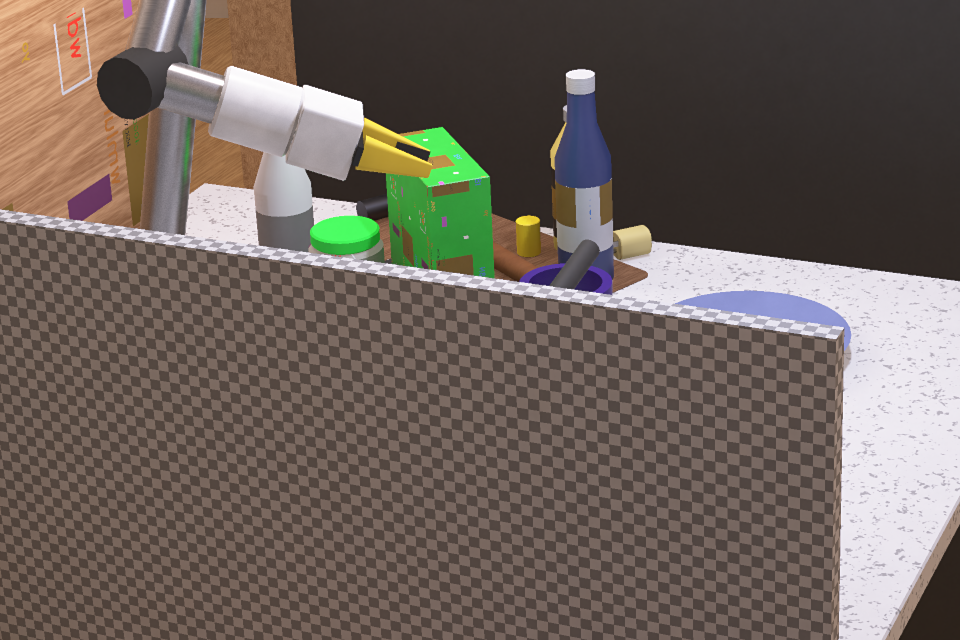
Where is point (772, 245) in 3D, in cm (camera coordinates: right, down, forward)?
(35.4, -9.0, 303.6)

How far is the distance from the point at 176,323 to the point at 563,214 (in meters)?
0.781

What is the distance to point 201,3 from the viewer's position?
2368 mm

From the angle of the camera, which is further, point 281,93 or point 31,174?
point 31,174

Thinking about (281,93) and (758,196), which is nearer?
(281,93)

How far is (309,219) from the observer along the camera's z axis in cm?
262.1

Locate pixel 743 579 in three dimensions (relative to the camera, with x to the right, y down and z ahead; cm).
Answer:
(19.3, 19.0, 183.8)

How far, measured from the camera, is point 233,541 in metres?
2.027

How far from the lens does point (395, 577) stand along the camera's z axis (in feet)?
6.471

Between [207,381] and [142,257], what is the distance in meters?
0.111

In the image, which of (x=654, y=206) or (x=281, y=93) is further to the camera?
(x=654, y=206)

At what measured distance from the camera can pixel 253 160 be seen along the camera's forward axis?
4.128 meters

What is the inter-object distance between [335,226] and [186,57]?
0.252 meters

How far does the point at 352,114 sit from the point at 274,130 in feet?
0.241

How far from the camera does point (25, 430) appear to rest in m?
2.071

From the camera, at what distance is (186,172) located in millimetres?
2457

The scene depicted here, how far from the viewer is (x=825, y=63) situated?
291.1cm
